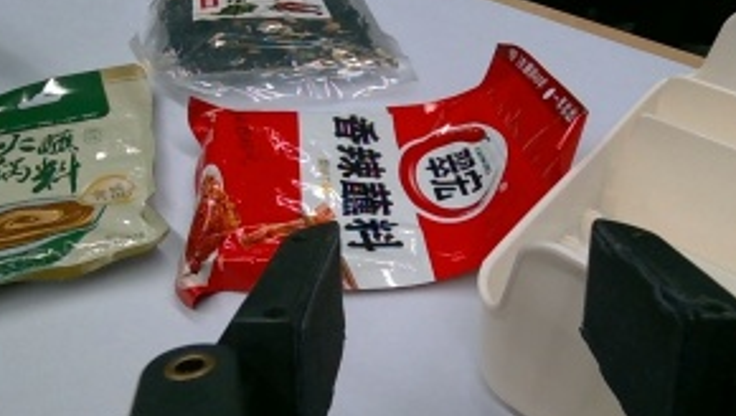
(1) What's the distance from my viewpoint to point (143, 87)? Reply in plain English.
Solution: The depth of point (143, 87) is 37.7 centimetres.
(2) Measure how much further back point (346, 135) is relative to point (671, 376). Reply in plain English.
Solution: From the viewpoint, point (346, 135) is farther than point (671, 376) by approximately 25.9 centimetres.
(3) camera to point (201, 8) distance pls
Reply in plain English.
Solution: The camera is separated from point (201, 8) by 43.1 centimetres.
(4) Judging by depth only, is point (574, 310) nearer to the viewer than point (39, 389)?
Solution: yep
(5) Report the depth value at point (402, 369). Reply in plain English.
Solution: The distance from the camera to point (402, 369) comes out to 22.1 centimetres.
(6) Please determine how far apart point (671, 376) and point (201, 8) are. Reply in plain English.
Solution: As the crow flies, point (671, 376) to point (201, 8) is 43.4 centimetres.
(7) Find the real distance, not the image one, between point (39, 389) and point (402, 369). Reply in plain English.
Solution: As the crow flies, point (39, 389) to point (402, 369) is 13.9 centimetres.
